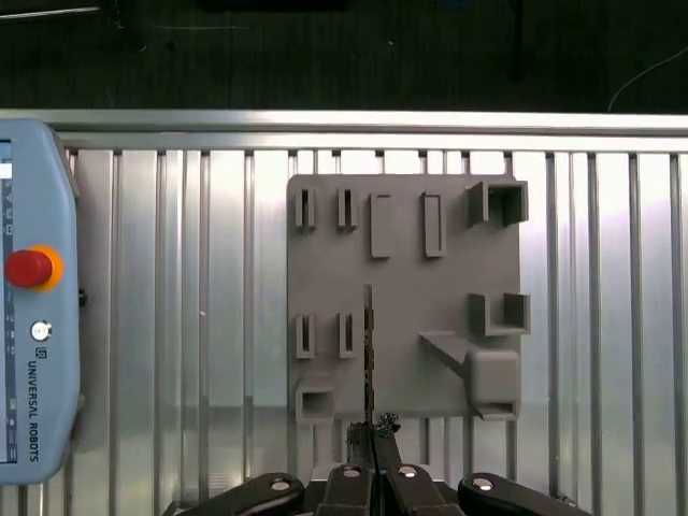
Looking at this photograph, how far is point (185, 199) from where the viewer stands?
0.38m

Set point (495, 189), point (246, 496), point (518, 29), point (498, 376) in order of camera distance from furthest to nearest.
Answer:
point (518, 29)
point (495, 189)
point (498, 376)
point (246, 496)

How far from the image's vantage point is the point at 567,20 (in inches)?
49.22

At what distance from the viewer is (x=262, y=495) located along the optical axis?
0.10m

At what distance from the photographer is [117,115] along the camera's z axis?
38.2 centimetres

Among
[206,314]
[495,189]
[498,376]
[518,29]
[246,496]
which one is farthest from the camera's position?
[518,29]

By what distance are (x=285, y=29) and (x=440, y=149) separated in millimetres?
1027

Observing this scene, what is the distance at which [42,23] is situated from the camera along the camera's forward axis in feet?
3.73

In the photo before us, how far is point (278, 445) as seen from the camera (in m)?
0.38

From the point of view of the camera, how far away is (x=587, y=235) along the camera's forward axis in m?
0.39

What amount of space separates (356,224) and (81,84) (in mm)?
1220

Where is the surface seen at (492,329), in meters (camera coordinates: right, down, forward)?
(0.122, 0.053, 0.344)

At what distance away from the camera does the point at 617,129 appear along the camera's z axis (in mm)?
396

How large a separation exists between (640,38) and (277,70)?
1.08 meters

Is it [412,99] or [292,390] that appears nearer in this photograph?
[292,390]

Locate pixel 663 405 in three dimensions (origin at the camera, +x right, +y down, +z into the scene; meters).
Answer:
(0.297, 0.131, 0.389)

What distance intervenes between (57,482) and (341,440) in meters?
0.25

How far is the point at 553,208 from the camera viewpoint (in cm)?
39.3

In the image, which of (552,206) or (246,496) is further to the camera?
(552,206)

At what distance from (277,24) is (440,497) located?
1.35 metres

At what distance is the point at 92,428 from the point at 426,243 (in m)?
0.34

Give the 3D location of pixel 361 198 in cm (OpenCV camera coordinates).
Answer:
(1.7, -5.8, 38.0)

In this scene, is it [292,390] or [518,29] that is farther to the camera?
[518,29]
